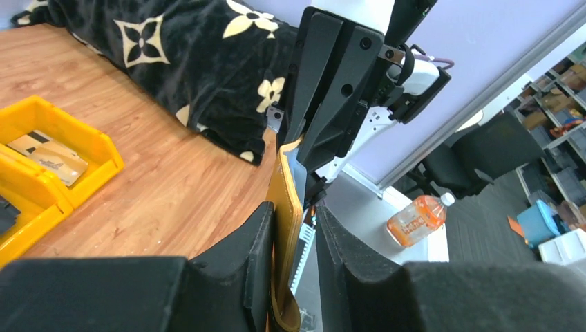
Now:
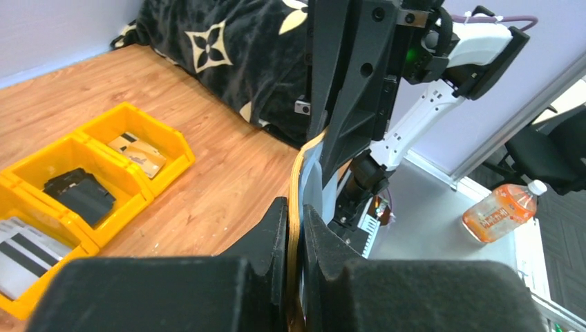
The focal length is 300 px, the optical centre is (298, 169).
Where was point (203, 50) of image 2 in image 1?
[135, 44]
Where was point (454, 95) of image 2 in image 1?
[390, 118]
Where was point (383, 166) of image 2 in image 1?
[324, 178]
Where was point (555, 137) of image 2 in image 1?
[457, 151]
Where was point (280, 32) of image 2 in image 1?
[224, 36]
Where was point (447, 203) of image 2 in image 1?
[374, 211]
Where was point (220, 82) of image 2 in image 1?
[155, 80]
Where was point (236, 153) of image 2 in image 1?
[171, 159]
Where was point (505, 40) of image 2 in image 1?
[434, 77]
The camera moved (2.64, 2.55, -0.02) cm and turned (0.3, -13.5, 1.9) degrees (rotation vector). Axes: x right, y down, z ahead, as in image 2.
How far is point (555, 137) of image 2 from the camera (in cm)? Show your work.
Match in image 1: (457, 151)
Lens distortion: small
Without the rotation = (457, 151) rotated by (-0.3, 13.5, -1.9) degrees = (562, 142)
Shift in x = 562 - 555 = 7 px, too small to triangulate
Depth ≈ 217.8 cm
